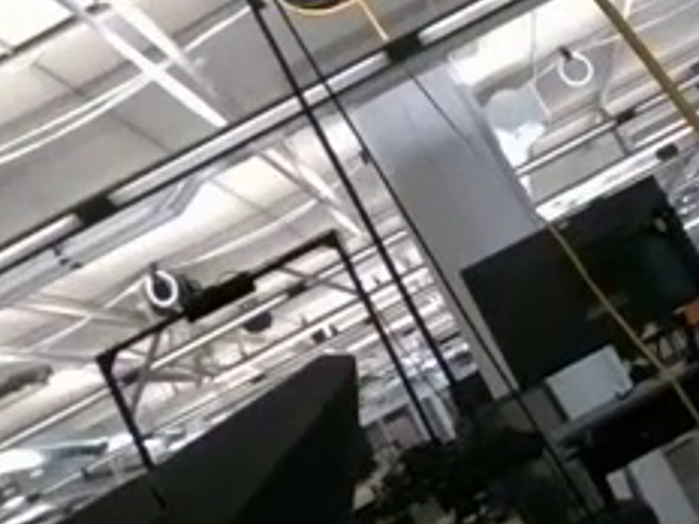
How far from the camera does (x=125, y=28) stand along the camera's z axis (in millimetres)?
3346

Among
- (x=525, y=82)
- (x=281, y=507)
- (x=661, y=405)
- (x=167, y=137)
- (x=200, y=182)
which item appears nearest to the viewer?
(x=281, y=507)

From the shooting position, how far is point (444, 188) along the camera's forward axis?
3608 millimetres

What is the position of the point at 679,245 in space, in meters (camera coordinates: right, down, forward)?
(0.871, -0.043, 2.481)

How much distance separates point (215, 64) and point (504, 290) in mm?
1826

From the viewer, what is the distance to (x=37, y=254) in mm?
3501

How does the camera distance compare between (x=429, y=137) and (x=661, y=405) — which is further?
(x=429, y=137)

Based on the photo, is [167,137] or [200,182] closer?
[200,182]

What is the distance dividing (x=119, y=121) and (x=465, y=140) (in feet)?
4.33

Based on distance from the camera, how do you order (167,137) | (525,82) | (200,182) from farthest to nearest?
(525,82) → (167,137) → (200,182)

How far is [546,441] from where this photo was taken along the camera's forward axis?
2.60 metres

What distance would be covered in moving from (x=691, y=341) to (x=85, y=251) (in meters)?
2.16

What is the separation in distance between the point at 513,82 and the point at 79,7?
2297 millimetres

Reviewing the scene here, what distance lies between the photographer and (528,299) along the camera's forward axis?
256.4 cm

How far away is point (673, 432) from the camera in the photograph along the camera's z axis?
96.58 inches

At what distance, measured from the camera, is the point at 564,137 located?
4605 millimetres

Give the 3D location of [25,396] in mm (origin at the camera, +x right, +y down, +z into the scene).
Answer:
(-1579, 658, 5073)

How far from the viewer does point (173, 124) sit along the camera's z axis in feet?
13.14

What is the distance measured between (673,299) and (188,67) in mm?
2000

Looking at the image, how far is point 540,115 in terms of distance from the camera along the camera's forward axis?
4.61m

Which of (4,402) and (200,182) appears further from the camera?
(4,402)

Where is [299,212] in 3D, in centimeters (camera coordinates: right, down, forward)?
(-22.7, -24.7, 484.0)
